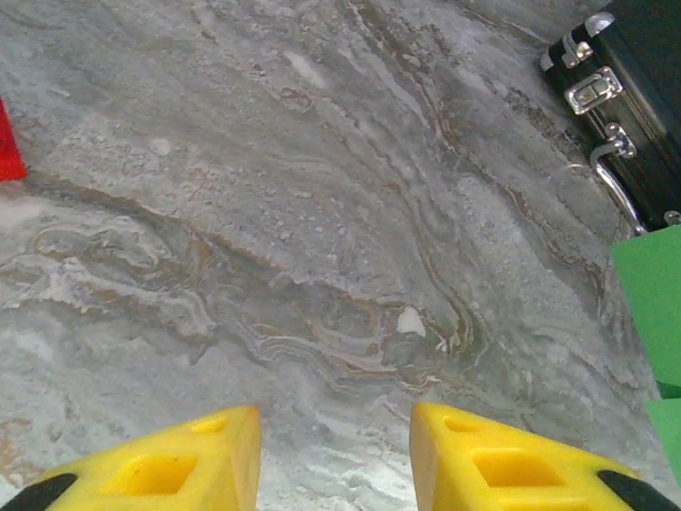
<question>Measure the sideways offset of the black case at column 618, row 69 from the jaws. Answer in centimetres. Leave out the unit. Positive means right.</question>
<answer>23</answer>
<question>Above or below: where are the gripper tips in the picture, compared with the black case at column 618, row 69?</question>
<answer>below</answer>
